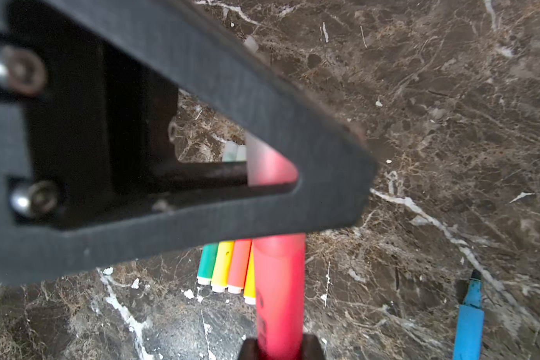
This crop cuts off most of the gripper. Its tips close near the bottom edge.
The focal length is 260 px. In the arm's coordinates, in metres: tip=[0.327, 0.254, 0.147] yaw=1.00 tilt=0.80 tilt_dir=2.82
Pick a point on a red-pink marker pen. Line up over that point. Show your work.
Red-pink marker pen: pixel (280, 287)
Spot straight below the gripper: (281, 352)
Gap right in the image ≈ 0.005 m
Gap up in the image ≈ 0.021 m
Image right, in the arm's axes = (cos(yaw), sin(yaw)) = (cos(1.00), sin(1.00)) = (0.540, 0.841)
Image up, in the arm's axes = (-sin(yaw), cos(yaw)) = (-0.841, 0.540)
Move = gap right * image right + gap up * image up = 0.005 * (0.540, 0.841) + 0.021 * (-0.841, 0.540) = (-0.015, 0.016) m
New position = tip + move = (0.327, 0.254) + (-0.015, 0.016) = (0.312, 0.270) m
Distance to move = sqrt((-0.015)^2 + 0.016^2) = 0.022 m
Lined up already (within 0.02 m)? 0.022 >= 0.02, so no
